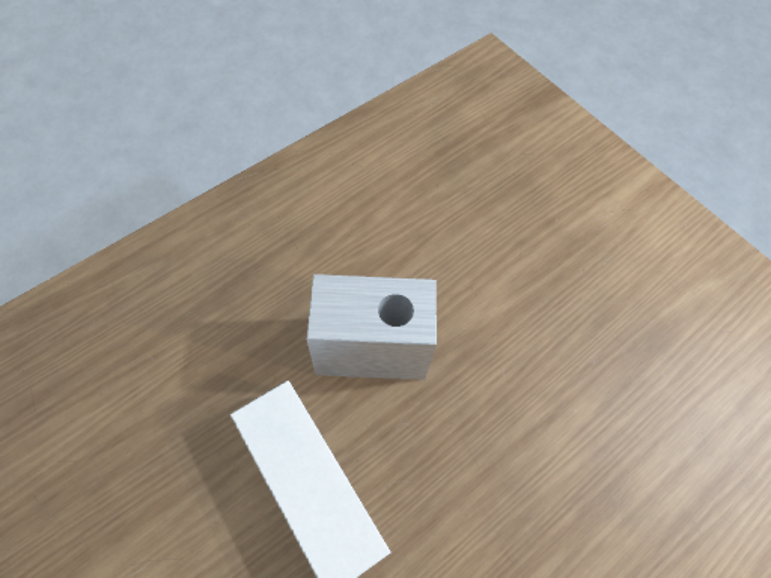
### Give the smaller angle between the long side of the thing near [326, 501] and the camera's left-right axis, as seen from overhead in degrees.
57

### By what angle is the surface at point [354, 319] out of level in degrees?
0

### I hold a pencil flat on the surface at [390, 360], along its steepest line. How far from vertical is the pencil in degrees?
0

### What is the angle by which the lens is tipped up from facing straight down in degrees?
27

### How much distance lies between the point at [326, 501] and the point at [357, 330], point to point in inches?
3.9

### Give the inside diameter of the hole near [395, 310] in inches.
0.8

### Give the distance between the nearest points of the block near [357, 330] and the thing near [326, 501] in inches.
0.7

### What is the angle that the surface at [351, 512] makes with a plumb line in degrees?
90

